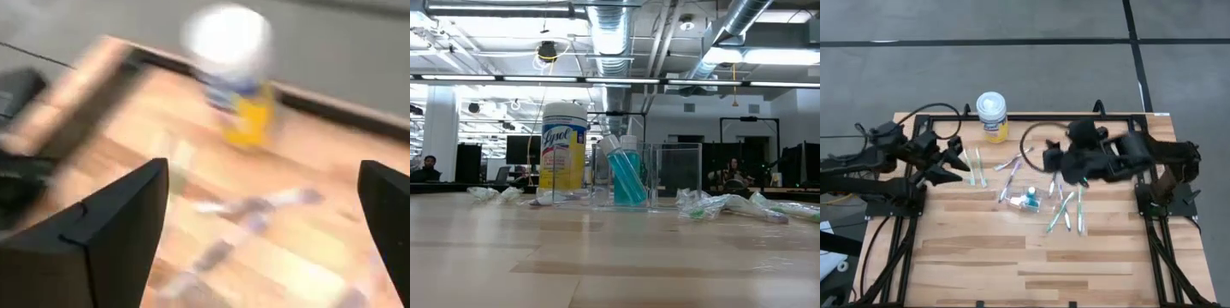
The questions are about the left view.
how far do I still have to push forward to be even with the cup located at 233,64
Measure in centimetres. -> Around 33.6 cm.
